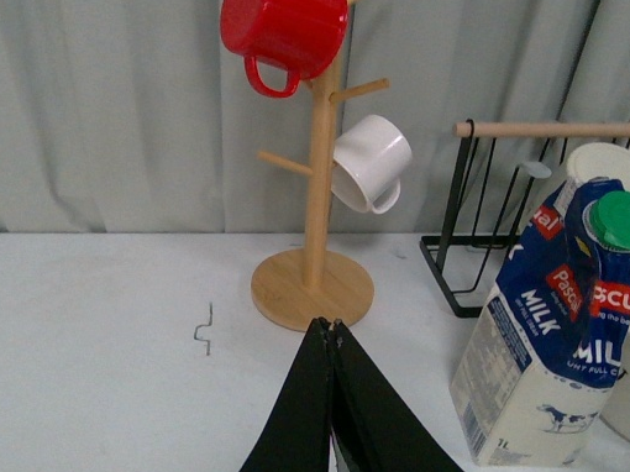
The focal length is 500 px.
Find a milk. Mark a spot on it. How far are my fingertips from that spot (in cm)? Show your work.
Where the fingertips would meet: at (316, 322), depth ~ 10.2 cm
Milk: at (551, 341), depth ~ 28.6 cm
Ahead = object depth - fingertip depth = 28.6 - 10.2 = 18.4 cm
Right of the fingertips ~ 15.4 cm
Down from the fingertips ~ 5.0 cm
Straight-line distance = sqrt(ahead**2 + right**2 + down**2) = sqrt(18.4**2 + 15.4**2 + 5.0**2) = 24.5 cm
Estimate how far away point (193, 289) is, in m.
0.512
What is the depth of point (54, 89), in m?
0.479
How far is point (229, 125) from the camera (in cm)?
49.3
